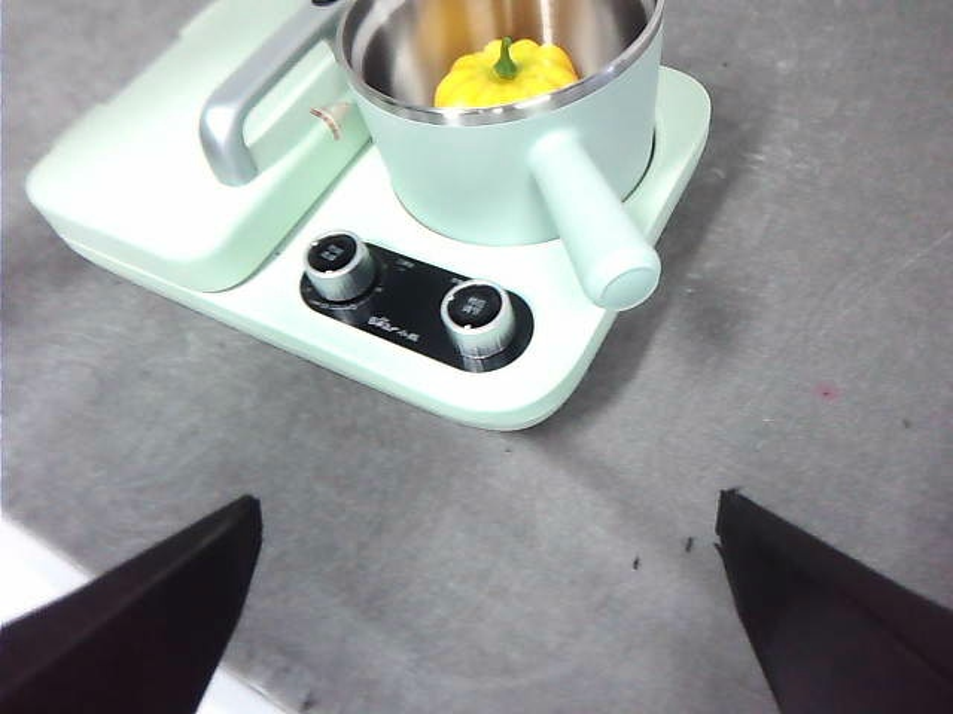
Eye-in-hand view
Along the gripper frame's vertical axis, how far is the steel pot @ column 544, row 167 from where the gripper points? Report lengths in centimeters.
The up/down offset of the steel pot @ column 544, row 167 from the tool axis, in the tool frame, is 4.2cm up.
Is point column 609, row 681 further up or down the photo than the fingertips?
Point column 609, row 681 is further down in the photo.
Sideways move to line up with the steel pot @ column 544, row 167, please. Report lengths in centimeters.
The TCP must translate sideways to align with the steel pot @ column 544, row 167, by 2.4cm to the right.
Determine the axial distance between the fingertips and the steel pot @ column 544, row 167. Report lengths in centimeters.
Projected onto the approach axis, the distance from the fingertips to the steel pot @ column 544, row 167 comes to 20.1cm.
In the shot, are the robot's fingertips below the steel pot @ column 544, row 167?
Yes.
